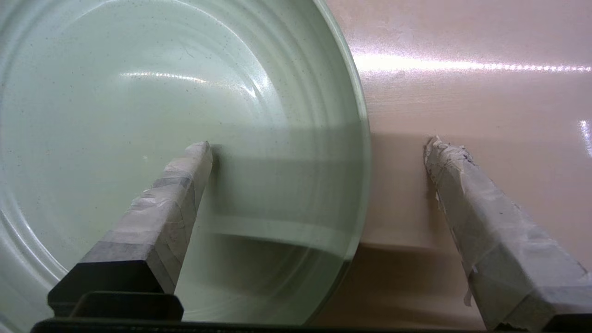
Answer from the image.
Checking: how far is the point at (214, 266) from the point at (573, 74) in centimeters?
16.8 cm
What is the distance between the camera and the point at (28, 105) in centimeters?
14.4 cm
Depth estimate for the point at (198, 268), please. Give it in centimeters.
14.4 cm
